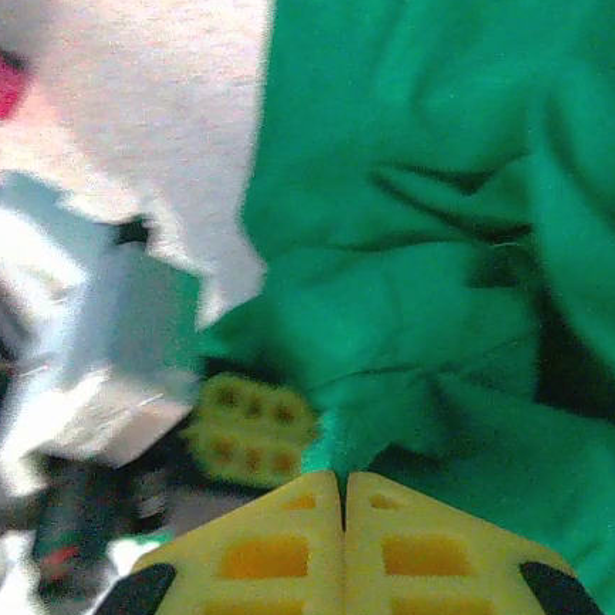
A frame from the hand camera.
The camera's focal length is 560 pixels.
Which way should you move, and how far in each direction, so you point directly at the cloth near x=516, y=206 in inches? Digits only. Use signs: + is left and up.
(-2.1, +0.8)
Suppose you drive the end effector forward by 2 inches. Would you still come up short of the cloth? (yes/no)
Yes
